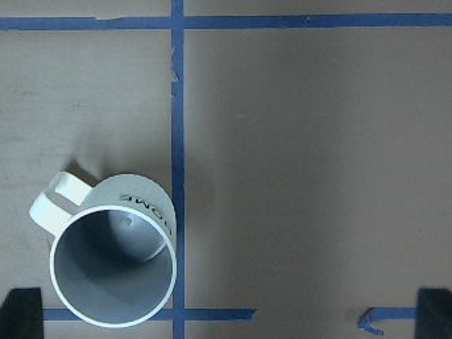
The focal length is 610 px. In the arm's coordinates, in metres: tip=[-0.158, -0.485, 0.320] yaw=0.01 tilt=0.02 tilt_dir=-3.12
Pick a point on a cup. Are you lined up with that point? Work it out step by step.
Cup: at (113, 253)
Going straight down, the gripper lands at: (202, 113)
Offset right in the image: about -0.072 m
Offset up in the image: about -0.114 m
Image right, in the arm's axes = (cos(yaw), sin(yaw)) = (cos(0.01), sin(0.01)) = (1.000, 0.010)
Image up, in the arm's axes = (-sin(yaw), cos(yaw)) = (-0.010, 1.000)
Move = offset right * image right + offset up * image up = -0.072 * (1.000, 0.010) + (-0.114) * (-0.010, 1.000) = (-0.071, -0.115) m
New position = tip + move = (-0.158, -0.485) + (-0.071, -0.115) = (-0.229, -0.600) m
Distance to move = sqrt((-0.071)^2 + (-0.115)^2) = 0.135 m
Lined up (within 0.02 m)? 0.135 >= 0.02, so no
